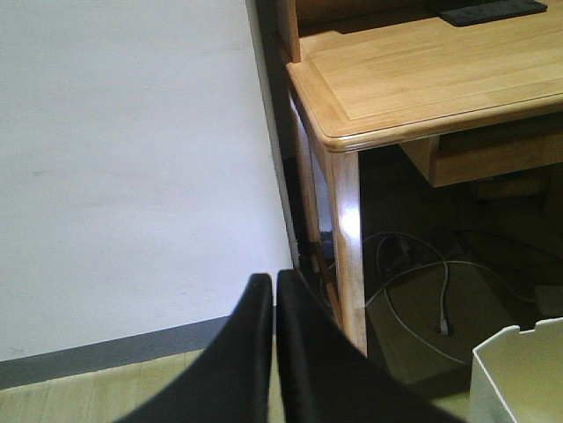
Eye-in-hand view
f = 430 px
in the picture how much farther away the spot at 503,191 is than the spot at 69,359 Roughly 37.7 centimeters
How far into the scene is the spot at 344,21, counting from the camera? Roughly 95.8 centimeters
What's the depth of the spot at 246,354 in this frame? Roughly 7.8 centimeters
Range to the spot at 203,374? Roughly 7.1 centimeters
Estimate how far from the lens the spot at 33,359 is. Roughly 113.7 centimeters
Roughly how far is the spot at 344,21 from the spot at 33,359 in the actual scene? Roughly 113.4 centimeters
